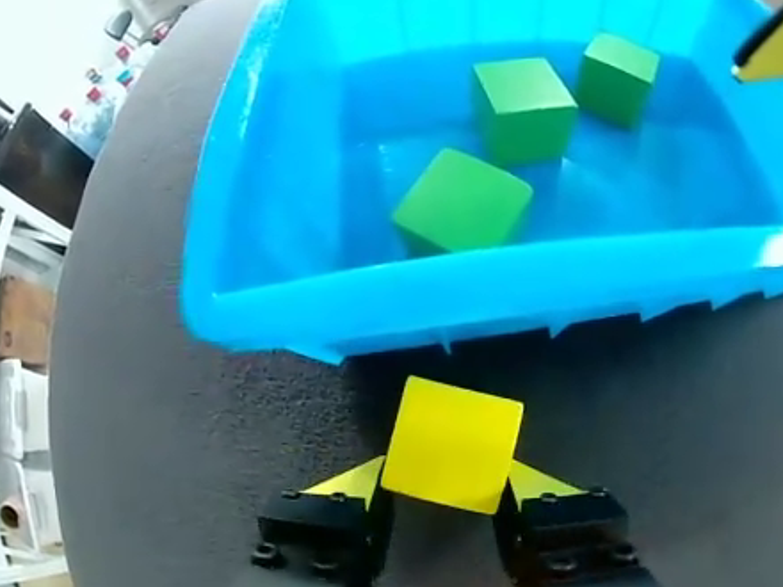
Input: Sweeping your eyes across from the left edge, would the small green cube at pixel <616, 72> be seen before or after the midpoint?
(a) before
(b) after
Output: b
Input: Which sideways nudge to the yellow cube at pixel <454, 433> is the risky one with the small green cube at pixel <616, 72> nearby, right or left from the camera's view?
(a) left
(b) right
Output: b
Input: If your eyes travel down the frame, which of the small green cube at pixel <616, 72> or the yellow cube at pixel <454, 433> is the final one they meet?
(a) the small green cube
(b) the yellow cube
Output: b
